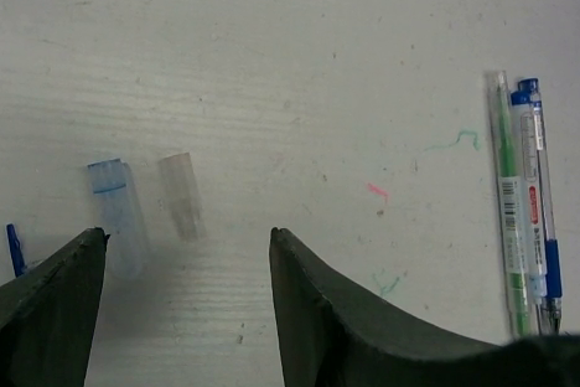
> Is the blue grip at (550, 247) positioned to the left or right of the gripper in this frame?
right
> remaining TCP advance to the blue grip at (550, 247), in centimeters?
4.7 centimeters
